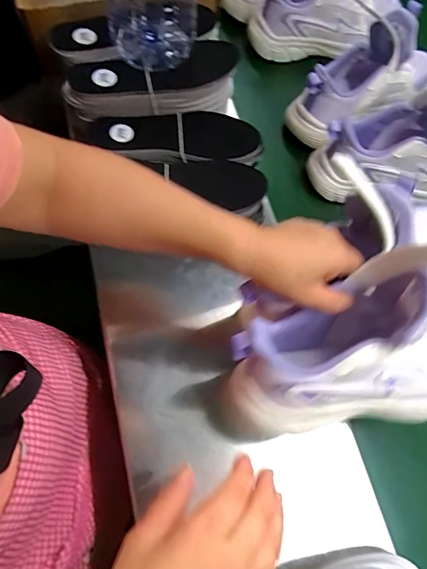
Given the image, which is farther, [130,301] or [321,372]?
[130,301]

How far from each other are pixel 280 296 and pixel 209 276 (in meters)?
0.157

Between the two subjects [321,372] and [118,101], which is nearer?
[321,372]

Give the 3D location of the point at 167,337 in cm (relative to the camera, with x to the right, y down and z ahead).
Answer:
(-6.6, 7.6, 58.2)

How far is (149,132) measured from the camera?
0.510 metres

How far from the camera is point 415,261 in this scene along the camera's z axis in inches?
11.87

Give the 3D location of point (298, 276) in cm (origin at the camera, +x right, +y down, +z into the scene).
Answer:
(6.8, -0.6, 32.7)

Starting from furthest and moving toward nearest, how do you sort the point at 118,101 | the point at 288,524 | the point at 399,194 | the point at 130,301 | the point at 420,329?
the point at 130,301
the point at 118,101
the point at 288,524
the point at 399,194
the point at 420,329

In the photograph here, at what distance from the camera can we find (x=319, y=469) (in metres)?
0.447

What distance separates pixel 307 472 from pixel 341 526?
0.198ft

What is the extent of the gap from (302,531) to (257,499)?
234 mm

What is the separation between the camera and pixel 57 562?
442mm

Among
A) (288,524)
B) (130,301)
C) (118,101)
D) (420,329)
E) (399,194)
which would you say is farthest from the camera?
(130,301)

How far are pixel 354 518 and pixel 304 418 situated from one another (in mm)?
164

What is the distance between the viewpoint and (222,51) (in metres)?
0.513

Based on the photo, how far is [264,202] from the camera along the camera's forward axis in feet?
1.730

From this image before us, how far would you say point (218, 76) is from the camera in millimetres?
496

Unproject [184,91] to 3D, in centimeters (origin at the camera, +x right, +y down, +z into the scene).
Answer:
(-3.5, -23.4, 49.7)

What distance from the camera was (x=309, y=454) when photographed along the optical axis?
17.77 inches

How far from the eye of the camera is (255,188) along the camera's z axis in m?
0.501

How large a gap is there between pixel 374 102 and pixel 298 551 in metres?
0.561

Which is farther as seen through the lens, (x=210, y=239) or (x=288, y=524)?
(x=288, y=524)

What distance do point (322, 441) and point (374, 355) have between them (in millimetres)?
171
